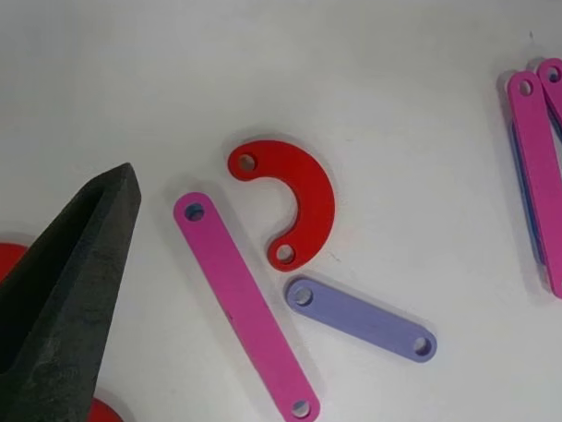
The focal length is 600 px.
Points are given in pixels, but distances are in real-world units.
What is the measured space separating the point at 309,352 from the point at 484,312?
0.101 m

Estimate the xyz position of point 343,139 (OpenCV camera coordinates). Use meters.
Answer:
(0.034, -0.038, 0.316)

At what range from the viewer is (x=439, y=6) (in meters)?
0.324

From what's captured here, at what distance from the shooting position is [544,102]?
31.9cm

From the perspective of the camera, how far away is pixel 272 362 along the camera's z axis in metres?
0.300

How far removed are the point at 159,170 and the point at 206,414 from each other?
0.125 metres

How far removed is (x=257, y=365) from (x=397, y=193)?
0.116 metres

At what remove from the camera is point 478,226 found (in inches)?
12.84

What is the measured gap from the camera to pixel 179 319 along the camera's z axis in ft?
0.994

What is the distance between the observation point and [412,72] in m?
0.321

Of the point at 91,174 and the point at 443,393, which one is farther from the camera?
the point at 443,393

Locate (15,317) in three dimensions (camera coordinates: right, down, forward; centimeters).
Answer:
(-3.8, 1.5, 8.8)

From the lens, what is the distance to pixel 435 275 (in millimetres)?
322

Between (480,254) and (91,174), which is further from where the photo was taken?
(480,254)

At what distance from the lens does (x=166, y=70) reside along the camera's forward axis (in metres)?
0.304

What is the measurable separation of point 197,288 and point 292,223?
0.192 ft

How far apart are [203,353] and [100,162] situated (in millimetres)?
107

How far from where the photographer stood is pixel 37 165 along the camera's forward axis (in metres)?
0.295

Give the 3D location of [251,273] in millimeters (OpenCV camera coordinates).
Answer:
(-14, 32, 308)

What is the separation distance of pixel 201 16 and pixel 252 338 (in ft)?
0.540
